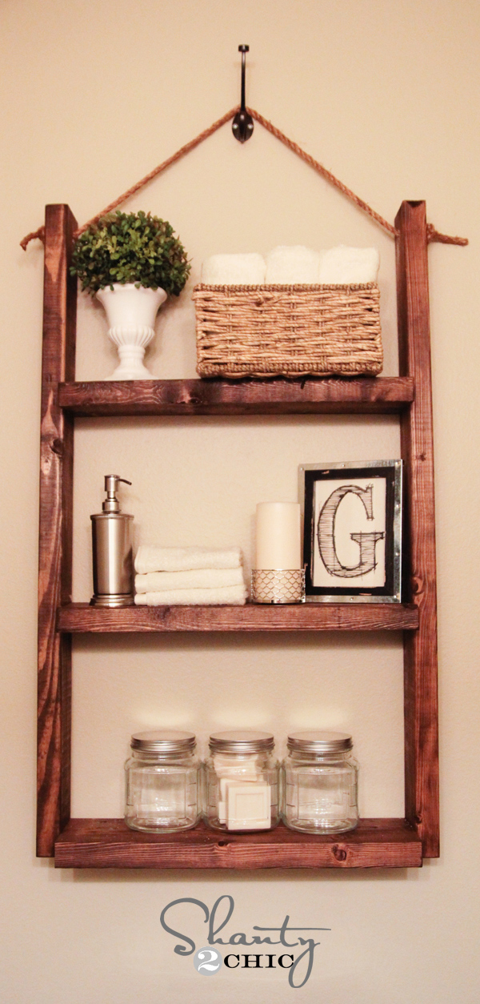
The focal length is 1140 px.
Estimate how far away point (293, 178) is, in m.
1.790
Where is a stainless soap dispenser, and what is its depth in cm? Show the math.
Location: (113, 550)
Edges: (111, 474), (113, 605)
Apparent span = sqrt((113 - 111)^2 + (605 - 474)^2) = 131 px
Actual span ≈ 19.0 cm
Distance from the camera = focal length * actual span / apparent span = 1140 * 19.0 / 131 = 165.3 cm
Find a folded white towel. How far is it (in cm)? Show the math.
Location: (194, 597)
Edges: (134, 600), (246, 596)
Apparent span = sqrt((246 - 134)^2 + (600 - 596)^2) = 112 px
Actual span ≈ 15.7 cm
Distance from the camera = focal length * actual span / apparent span = 1140 * 15.7 / 112 = 159.8 cm
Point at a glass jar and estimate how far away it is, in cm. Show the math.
Location: (162, 782)
Edges: (158, 833), (165, 729)
Apparent span = sqrt((165 - 158)^2 + (833 - 729)^2) = 104 px
Actual span ≈ 15.0 cm
Distance from the camera = focal length * actual span / apparent span = 1140 * 15.0 / 104 = 164.4 cm
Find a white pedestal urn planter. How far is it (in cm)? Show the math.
Location: (130, 325)
Edges: (130, 283), (132, 379)
Apparent span = sqrt((132 - 130)^2 + (379 - 283)^2) = 96 px
Actual span ≈ 14.2 cm
Distance from the camera = focal length * actual span / apparent span = 1140 * 14.2 / 96 = 168.6 cm
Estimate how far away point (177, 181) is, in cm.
179.5
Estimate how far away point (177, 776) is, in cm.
164.7
